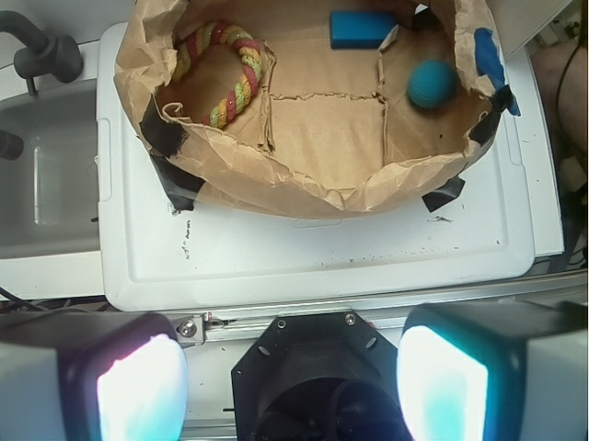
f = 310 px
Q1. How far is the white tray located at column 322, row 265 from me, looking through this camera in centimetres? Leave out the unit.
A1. 26.9

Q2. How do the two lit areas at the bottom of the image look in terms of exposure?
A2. They are very bright and overexposed, with a washed-out glow.

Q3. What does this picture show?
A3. An open brown paper bag holding a few small items sits on a white plastic surface beside a grey sink, with parts of a gripper in the foreground.

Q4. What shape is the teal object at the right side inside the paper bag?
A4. It is round like a ball.

